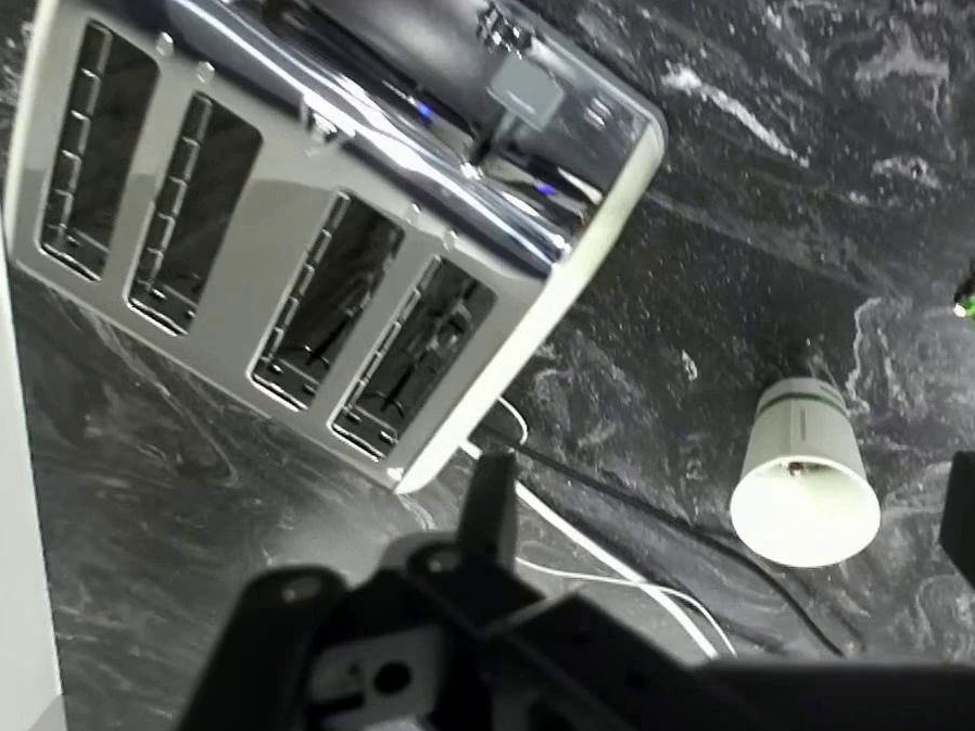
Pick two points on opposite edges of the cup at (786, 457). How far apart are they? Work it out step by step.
True span ≈ 11.9 cm
Edges: (764, 393), (824, 565)
Span in pixels = √((824 - 764)² + (565 - 393)²) = 182 px
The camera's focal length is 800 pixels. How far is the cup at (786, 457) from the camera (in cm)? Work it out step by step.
Depth = focal length × true span / span in pixels = 800 × 11.9 / 182 = 52.3 cm
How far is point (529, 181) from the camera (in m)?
0.370
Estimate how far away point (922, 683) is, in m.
0.093
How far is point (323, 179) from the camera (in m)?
0.353
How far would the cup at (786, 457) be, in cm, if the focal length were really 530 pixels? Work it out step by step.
Depth = focal length × true span / span in pixels = 530 × 11.9 / 182 = 34.7 cm
